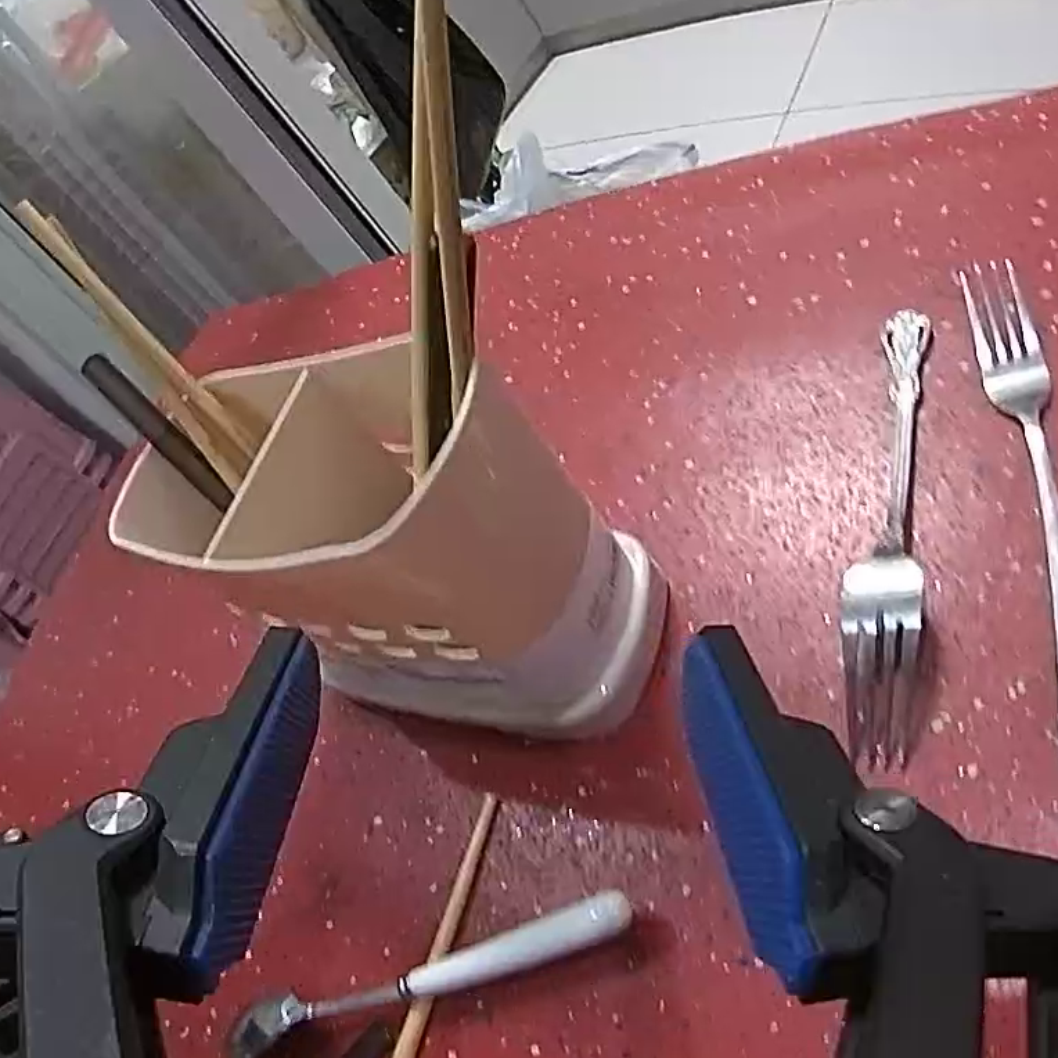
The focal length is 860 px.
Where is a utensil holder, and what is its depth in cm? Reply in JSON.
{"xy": [477, 592], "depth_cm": 23.3}
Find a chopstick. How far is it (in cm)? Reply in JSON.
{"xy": [453, 917], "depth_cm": 26.2}
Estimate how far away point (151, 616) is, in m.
0.492
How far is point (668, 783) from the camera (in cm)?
25.9
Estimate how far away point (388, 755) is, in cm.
32.8
